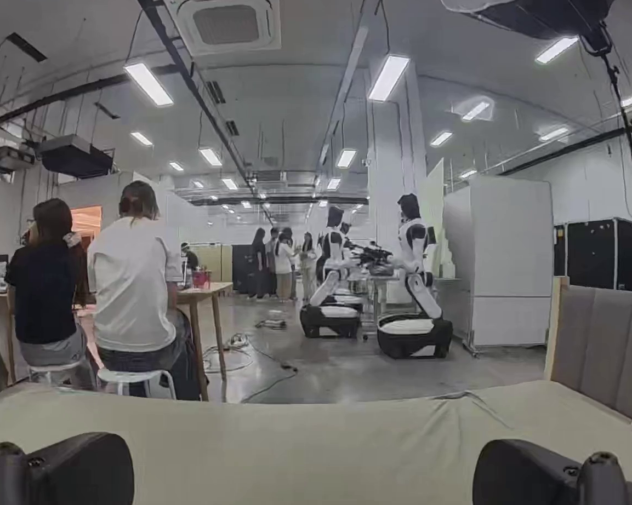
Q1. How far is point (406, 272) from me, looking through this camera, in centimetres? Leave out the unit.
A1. 282.6

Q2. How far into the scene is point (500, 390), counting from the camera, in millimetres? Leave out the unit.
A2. 853

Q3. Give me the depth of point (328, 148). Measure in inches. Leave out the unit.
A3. 295.5

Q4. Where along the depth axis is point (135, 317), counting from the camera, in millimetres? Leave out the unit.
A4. 1056

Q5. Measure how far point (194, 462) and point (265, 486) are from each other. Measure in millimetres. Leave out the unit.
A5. 171

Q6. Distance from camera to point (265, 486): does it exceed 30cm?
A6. yes

